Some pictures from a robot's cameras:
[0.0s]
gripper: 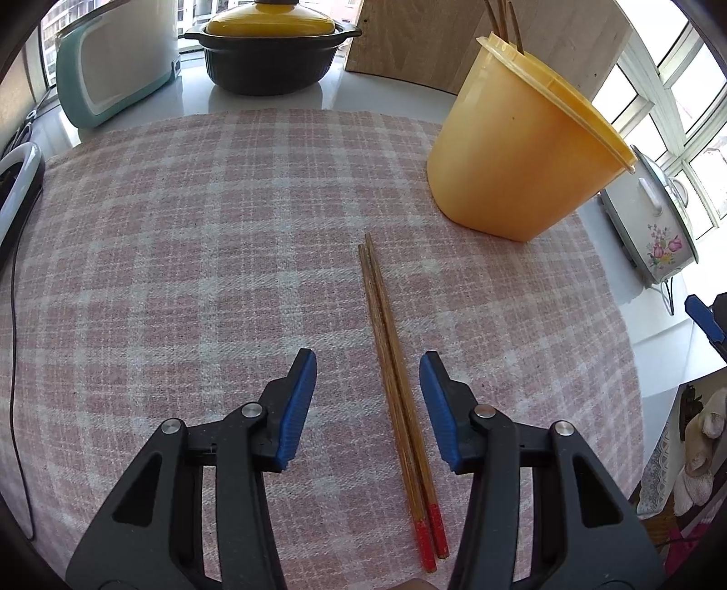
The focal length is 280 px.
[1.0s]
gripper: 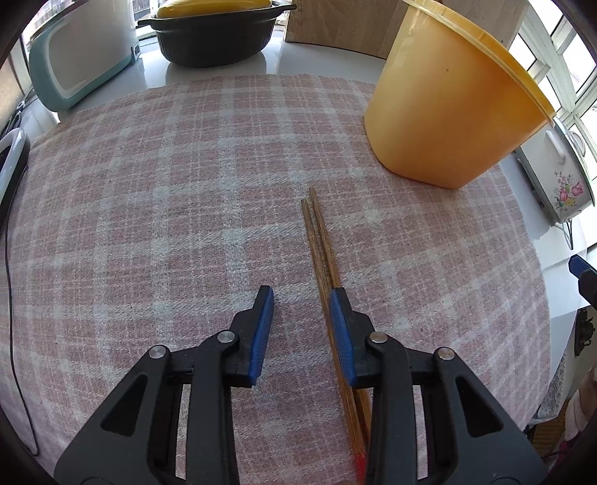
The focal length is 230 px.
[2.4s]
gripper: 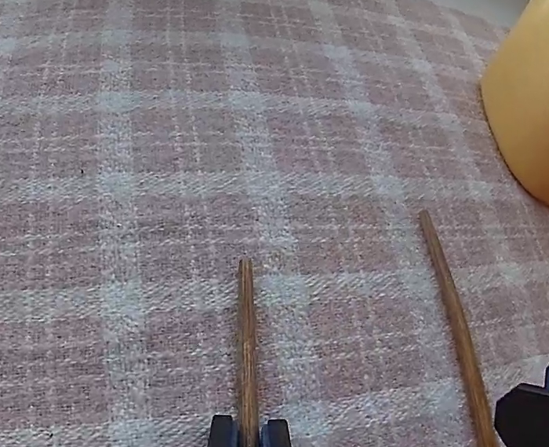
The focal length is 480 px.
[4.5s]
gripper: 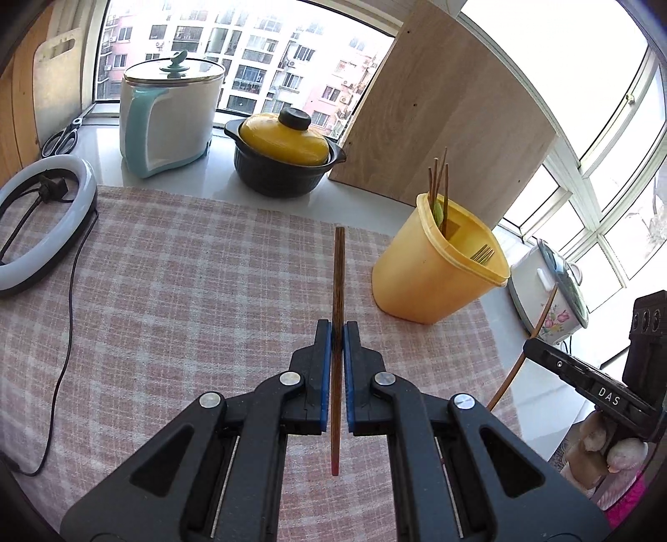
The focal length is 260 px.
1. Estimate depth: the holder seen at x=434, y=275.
Approx. 0.260m.
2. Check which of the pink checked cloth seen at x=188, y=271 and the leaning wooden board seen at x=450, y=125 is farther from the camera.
The leaning wooden board.
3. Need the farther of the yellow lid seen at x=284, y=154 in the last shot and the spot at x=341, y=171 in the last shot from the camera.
The spot at x=341, y=171 in the last shot.
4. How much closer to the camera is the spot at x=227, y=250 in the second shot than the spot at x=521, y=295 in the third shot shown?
0.043m.
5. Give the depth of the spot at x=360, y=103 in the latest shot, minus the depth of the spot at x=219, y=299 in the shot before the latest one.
0.259m.
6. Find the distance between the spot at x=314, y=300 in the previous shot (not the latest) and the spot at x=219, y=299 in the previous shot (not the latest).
Approx. 0.029m.
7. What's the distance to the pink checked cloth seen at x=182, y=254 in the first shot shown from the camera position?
Approx. 0.145m.
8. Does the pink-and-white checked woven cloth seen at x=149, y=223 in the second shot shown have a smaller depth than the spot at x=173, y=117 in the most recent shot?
Yes.
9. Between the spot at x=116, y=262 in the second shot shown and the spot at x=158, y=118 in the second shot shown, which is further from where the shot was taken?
The spot at x=158, y=118 in the second shot shown.
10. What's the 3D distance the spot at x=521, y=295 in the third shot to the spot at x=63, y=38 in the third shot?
Approx. 0.211m.
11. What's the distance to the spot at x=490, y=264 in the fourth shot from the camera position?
Approx. 0.304m.
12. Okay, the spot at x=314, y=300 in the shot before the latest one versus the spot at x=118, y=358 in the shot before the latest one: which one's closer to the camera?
The spot at x=118, y=358 in the shot before the latest one.
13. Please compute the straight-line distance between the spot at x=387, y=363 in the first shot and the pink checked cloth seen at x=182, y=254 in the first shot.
Approx. 0.139m.
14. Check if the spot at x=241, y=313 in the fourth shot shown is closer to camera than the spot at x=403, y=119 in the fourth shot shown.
Yes.
